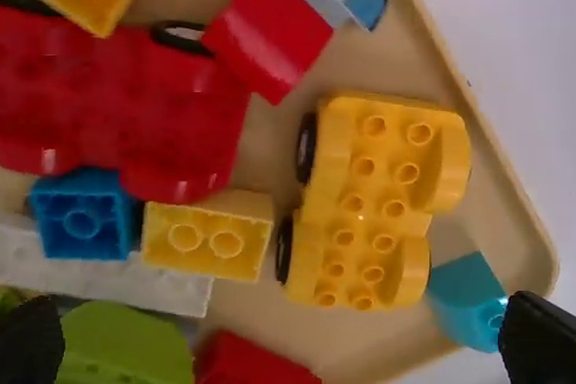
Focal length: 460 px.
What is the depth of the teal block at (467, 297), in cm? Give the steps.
True size: about 4.4 cm
Edge pixels: (450, 261), (493, 352)
Apparent size = sqrt((493 - 450)^2 + (352 - 261)^2) = 101 px
Depth = focal length * true size / apparent size = 460 * 4.4 / 101 = 20.0 cm
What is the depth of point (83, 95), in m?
0.160
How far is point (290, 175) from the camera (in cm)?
20.2
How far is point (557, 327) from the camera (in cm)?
7.6
